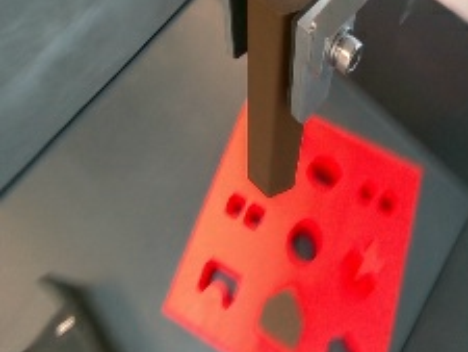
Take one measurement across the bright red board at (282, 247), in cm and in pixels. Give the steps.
True span: about 23.3 cm
Edge pixels: (200, 214), (399, 294)
Apparent span = sqrt((399 - 200)^2 + (294 - 214)^2) = 214 px
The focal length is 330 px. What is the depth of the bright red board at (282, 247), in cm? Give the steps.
Depth = focal length * true span / apparent span = 330 * 23.3 / 214 = 35.9 cm
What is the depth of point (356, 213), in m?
0.381
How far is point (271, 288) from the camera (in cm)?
35.8
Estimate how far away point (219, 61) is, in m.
0.521
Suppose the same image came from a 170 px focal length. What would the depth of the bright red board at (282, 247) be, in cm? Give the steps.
Depth = focal length * true span / apparent span = 170 * 23.3 / 214 = 18.5 cm
